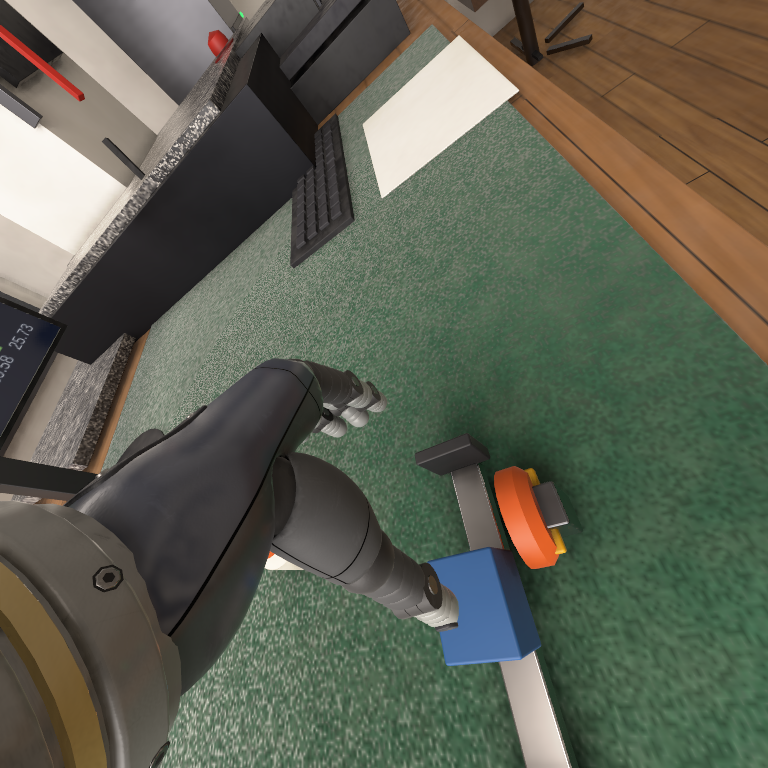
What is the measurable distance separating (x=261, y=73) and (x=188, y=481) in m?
1.18

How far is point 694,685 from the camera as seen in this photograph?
0.691 feet

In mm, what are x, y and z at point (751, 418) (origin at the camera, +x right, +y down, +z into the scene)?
(265, 25, 244)

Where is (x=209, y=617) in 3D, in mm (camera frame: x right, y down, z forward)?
(-33, 45, 65)

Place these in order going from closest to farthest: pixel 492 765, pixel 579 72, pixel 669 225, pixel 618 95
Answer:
pixel 492 765
pixel 669 225
pixel 618 95
pixel 579 72

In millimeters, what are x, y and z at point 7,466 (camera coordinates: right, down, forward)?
(-708, 155, 638)

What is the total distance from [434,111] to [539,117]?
26.8 cm

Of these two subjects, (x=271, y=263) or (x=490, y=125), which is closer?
(x=490, y=125)

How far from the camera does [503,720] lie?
0.836ft

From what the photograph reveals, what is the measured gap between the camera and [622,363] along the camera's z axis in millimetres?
307

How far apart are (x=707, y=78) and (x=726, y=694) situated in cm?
189.3

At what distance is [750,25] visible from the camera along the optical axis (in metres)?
1.20

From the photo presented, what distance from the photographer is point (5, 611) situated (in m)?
0.04

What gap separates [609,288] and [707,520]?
0.22 meters

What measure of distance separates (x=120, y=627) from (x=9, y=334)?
1023mm

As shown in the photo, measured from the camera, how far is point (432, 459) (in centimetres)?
30.1

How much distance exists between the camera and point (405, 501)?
375mm

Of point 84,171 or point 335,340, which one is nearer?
point 335,340

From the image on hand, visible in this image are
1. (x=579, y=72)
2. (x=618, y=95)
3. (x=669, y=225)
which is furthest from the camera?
(x=579, y=72)

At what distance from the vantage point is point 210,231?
3.350 feet

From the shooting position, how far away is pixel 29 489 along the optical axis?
0.65 meters

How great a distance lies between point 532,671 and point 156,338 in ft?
4.41

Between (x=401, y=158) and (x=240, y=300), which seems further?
(x=240, y=300)
